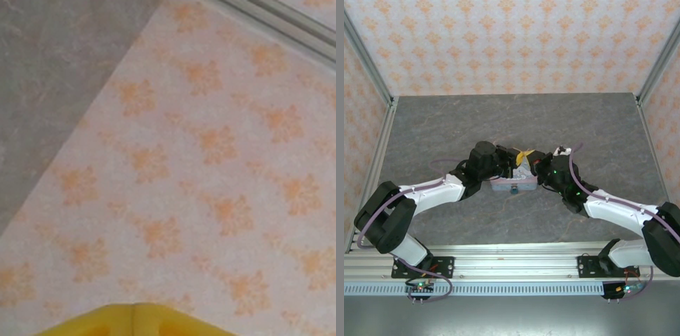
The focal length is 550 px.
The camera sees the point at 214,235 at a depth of 0.70 metres.
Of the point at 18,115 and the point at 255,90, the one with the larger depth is the point at 255,90.
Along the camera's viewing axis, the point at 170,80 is 0.75 metres out.
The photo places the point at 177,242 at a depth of 0.70 metres.
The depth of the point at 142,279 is 0.68 metres.
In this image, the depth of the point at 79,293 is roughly 0.67 metres.
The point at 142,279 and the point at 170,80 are 0.26 metres apart.
